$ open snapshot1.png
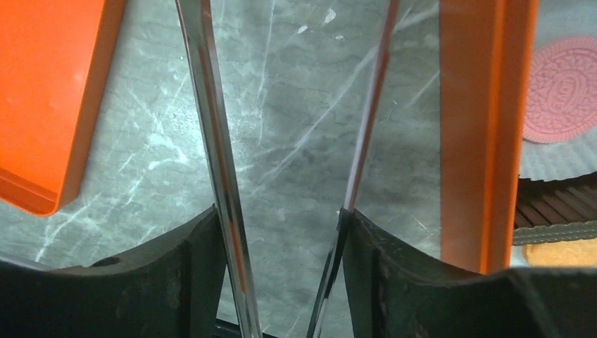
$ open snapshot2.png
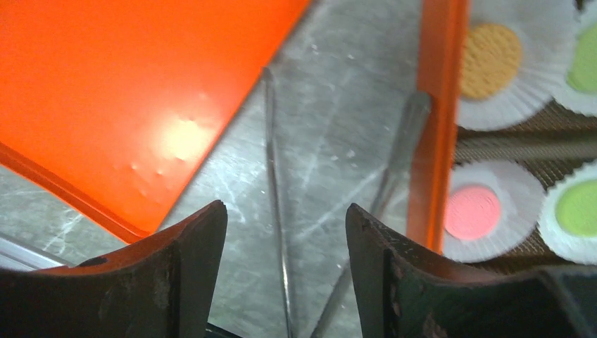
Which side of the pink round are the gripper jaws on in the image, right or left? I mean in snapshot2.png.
Left
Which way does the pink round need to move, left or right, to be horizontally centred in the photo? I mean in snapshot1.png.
Left
